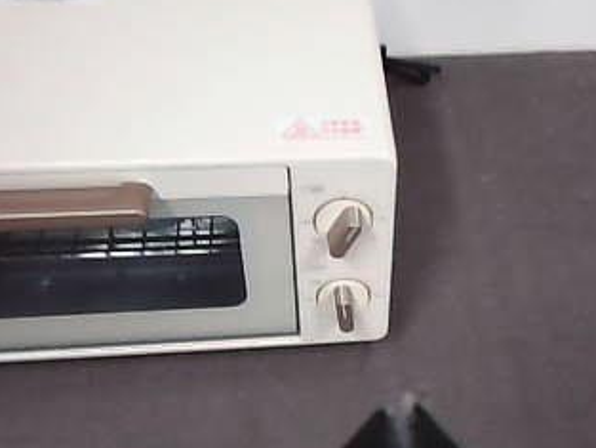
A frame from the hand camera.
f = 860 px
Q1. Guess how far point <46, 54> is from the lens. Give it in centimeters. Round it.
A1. 58 centimeters

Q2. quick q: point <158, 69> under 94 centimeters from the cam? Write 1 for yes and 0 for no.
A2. 1

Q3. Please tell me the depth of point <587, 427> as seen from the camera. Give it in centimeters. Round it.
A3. 60 centimeters

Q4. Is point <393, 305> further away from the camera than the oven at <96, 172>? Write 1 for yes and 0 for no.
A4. 1

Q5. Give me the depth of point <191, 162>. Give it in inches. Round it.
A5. 20 inches

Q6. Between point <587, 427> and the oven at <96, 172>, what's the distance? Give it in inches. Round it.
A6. 15 inches

